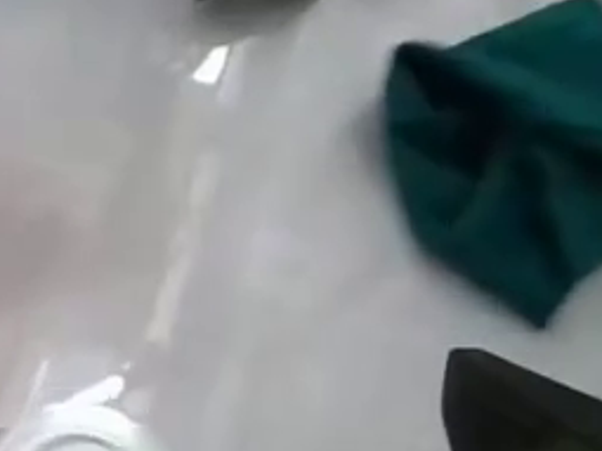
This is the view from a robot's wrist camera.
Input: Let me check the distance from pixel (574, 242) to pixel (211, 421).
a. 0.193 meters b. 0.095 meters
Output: a
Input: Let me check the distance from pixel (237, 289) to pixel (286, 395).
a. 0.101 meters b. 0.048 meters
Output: b
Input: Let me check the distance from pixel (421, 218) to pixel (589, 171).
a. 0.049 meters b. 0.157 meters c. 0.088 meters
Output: c
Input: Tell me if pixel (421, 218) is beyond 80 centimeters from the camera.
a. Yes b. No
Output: b
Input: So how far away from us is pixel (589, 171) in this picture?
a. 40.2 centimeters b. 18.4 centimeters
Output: a
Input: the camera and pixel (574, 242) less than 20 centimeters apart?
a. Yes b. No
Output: b
